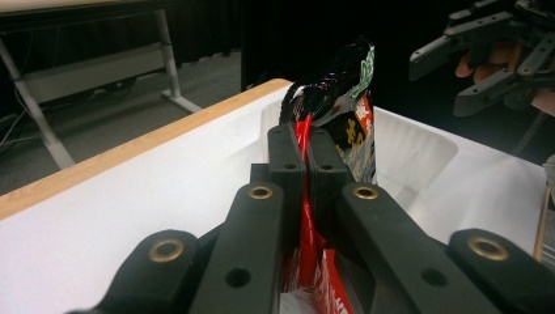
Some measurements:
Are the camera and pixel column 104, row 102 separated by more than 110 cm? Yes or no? yes
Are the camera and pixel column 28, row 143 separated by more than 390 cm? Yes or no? no
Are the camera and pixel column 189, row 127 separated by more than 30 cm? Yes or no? yes
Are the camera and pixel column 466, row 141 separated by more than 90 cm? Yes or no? no
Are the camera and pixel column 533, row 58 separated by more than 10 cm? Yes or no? yes
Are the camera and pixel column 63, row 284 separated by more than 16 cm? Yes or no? yes
